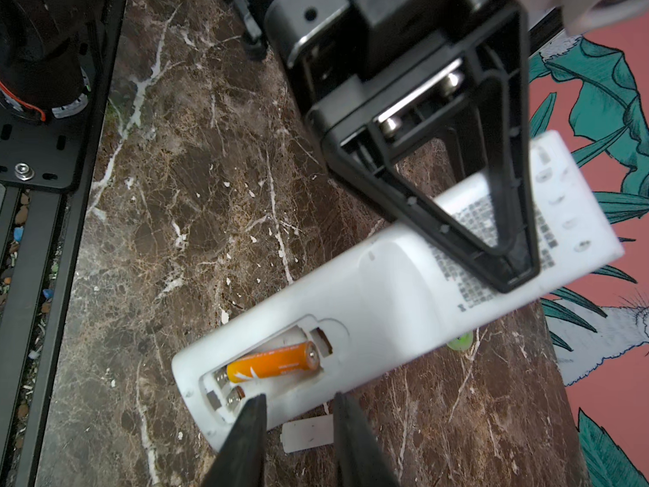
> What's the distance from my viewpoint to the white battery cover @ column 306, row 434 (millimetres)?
293 mm.
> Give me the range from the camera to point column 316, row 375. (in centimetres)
12.2 cm.
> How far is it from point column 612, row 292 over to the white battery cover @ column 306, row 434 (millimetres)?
555 mm.
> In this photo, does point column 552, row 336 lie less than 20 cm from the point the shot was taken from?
No.
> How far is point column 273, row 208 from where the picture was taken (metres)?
0.357 m.
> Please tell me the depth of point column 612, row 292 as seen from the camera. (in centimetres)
52.7 cm.
